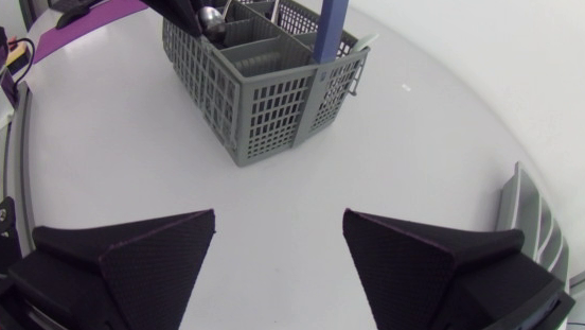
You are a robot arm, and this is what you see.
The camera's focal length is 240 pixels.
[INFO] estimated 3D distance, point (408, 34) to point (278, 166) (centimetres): 61
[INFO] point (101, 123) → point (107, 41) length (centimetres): 26
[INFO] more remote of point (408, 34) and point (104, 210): point (408, 34)
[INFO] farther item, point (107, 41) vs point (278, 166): point (107, 41)
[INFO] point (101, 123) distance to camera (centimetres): 24
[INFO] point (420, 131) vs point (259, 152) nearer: point (259, 152)
